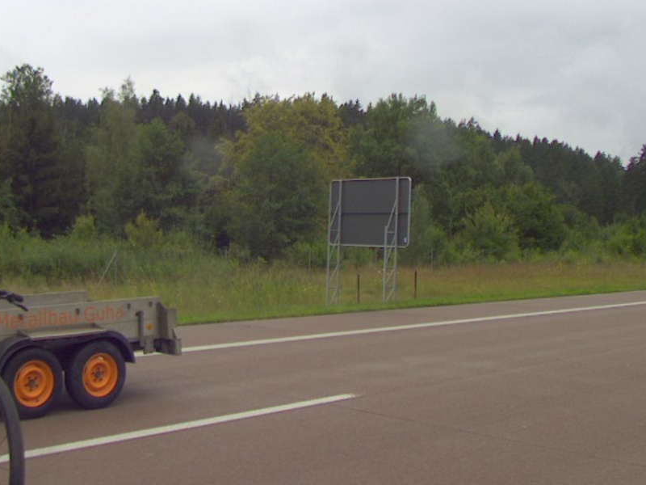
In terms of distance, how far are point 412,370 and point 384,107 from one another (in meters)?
59.0

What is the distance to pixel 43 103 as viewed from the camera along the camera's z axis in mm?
57233

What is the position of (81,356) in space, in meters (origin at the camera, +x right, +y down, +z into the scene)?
(-2.22, 1.01, 7.13)

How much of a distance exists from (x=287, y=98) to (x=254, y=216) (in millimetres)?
12537

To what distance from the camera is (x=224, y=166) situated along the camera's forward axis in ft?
179

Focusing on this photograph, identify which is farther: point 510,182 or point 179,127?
point 510,182

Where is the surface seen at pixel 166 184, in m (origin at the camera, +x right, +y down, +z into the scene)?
(-10.10, -3.60, 51.08)

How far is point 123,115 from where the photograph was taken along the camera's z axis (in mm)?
54328

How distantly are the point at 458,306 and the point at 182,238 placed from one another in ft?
66.8

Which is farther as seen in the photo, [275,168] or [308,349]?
[275,168]

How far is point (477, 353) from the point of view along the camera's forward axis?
1182 cm

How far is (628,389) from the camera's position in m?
9.19

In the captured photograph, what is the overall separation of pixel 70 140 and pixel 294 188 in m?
24.3

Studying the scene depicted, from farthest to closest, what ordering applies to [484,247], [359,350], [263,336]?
1. [484,247]
2. [263,336]
3. [359,350]

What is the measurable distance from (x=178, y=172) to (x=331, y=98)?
54.0ft

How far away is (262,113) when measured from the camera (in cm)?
5701

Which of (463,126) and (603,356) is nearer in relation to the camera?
(603,356)

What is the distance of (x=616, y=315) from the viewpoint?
18.8 m

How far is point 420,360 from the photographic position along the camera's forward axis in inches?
431

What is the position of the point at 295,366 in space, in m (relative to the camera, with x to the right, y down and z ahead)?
(-0.37, 1.49, 10.10)

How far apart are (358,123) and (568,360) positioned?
2132 inches

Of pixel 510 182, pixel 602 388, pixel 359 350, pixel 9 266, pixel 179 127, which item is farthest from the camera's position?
pixel 510 182

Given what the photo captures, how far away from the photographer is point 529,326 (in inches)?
635
